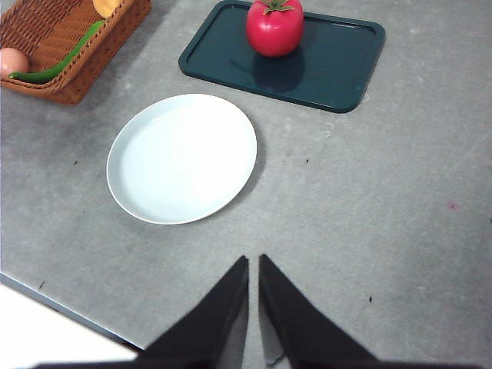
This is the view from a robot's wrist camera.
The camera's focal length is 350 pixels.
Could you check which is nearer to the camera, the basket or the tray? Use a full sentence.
In the comparison between the basket and the tray, the closer to the camera is the tray.
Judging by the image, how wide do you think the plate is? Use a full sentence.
The estimated width of the plate is 187mm.
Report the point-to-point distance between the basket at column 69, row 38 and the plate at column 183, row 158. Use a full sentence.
The vector from the basket to the plate has a length of 332mm.
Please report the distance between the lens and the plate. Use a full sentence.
The plate has a depth from the camera of 434mm.
